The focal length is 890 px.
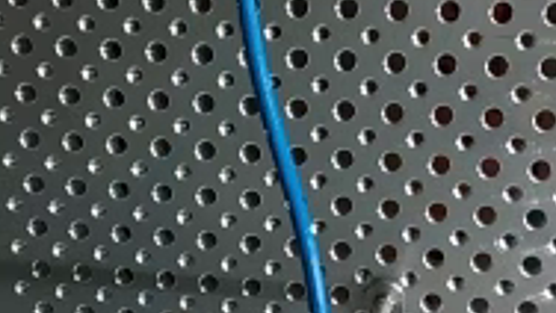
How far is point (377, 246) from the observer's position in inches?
14.68

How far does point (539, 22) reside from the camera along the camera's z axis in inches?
13.42

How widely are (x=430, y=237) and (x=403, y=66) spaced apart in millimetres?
71

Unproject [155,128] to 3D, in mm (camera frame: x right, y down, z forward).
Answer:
(-52, -12, 388)

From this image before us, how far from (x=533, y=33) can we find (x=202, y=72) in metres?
0.134

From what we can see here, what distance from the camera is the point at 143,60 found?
0.384 meters

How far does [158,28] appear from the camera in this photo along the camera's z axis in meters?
0.380

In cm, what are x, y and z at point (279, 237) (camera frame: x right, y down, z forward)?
(0.1, 3.5, 38.3)

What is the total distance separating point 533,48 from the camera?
1.127ft

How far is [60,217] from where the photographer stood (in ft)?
1.336

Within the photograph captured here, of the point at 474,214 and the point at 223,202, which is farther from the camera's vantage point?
the point at 223,202

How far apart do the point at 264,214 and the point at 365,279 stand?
0.052 meters

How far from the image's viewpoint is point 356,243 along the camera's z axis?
1.231 ft

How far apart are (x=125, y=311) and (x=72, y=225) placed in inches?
1.80

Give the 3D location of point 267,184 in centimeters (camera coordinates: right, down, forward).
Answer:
(-0.4, 1.2, 38.0)

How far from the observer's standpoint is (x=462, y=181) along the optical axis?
1.179 feet

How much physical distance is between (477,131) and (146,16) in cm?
14.3

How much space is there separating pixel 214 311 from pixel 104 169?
79 mm

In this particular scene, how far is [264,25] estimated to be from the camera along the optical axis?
0.368m
